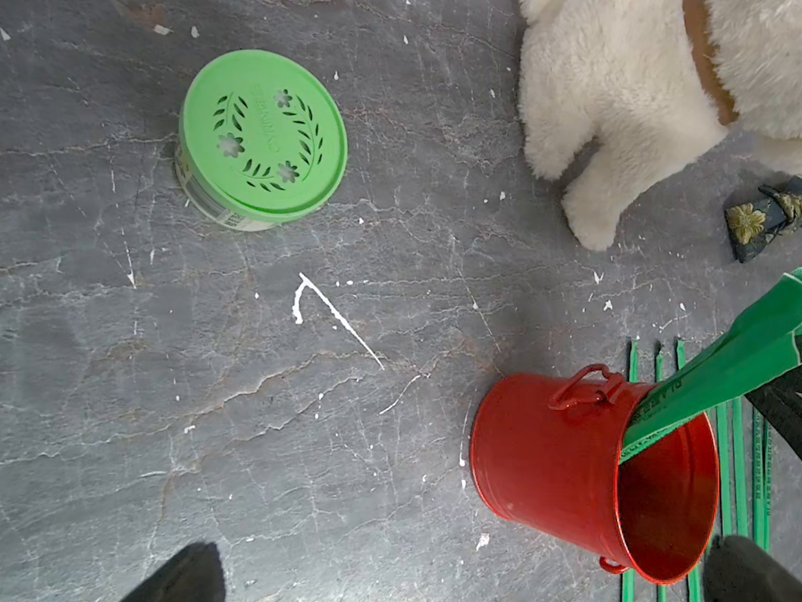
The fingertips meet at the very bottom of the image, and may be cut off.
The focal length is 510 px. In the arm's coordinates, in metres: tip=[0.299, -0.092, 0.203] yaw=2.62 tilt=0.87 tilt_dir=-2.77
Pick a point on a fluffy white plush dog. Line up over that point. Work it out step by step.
Fluffy white plush dog: pixel (725, 56)
Going straight down, the gripper lands at: (234, 456)
Offset right in the image ≈ 0.216 m
Offset up in the image ≈ 0.204 m
Image right, in the arm's axes = (cos(yaw), sin(yaw)) = (cos(2.62), sin(2.62)) = (-0.867, 0.498)
Image up, in the arm's axes = (-sin(yaw), cos(yaw)) = (-0.498, -0.867)
Move = offset right · image right + offset up · image up = 0.216 · (-0.867, 0.498) + 0.204 · (-0.498, -0.867) = (-0.289, -0.069) m
Goal = tip + move = (0.299, -0.092) + (-0.289, -0.069) = (0.010, -0.161) m
Distance to move = √((-0.289)² + (-0.069)²) = 0.297 m
Lined up to begin with (within 0.02 m)? 0.297 ≥ 0.02, so no
